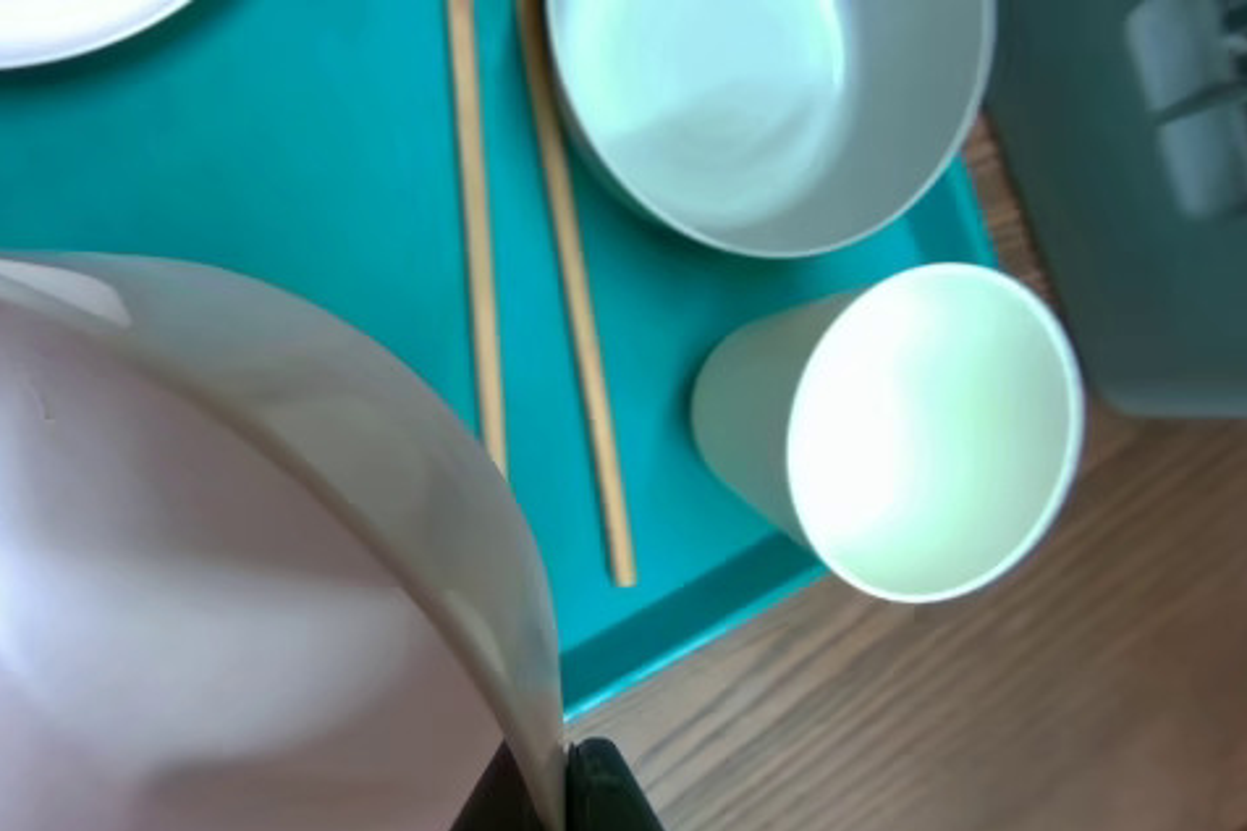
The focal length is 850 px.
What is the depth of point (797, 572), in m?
0.271
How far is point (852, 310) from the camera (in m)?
0.186
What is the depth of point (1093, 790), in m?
0.335
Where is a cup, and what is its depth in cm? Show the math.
Position in the image: (886, 405)
Edge pixels: (850, 295), (951, 596)
Apparent size = √((951 - 850)² + (596 - 295)²) = 317 px
Physical size ≈ 7.6 cm
Depth = focal length · physical size / apparent size = 850 · 7.6 / 317 = 20.4 cm
